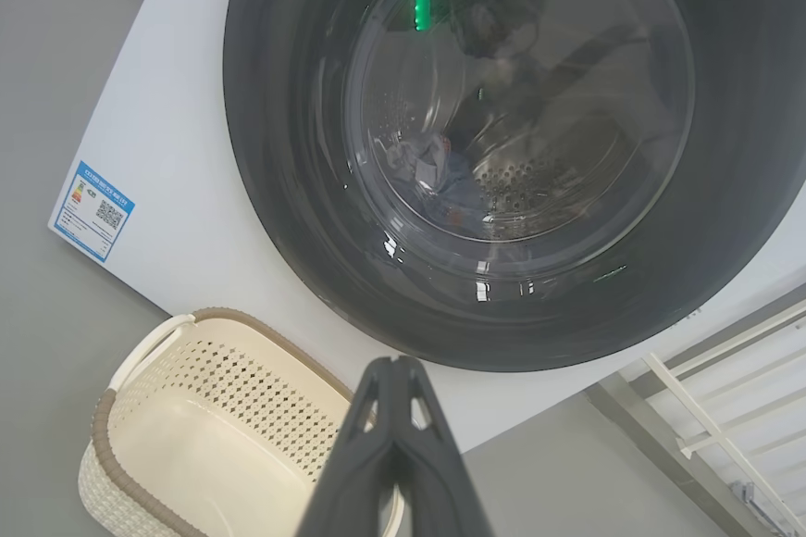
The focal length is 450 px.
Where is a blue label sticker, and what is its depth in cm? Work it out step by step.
Pixel: (96, 206)
Edge pixels: (66, 197), (122, 228)
Size in the image = sqrt((122 - 66)^2 + (228 - 197)^2) = 64 px
True size: about 7.0 cm
Distance from the camera = focal length * true size / size in the image = 450 * 7.0 / 64 = 49.2 cm
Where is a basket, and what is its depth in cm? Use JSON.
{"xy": [224, 407], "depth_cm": 56.4}
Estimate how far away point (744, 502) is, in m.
1.880
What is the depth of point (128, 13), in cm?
88.5
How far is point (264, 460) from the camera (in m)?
0.579
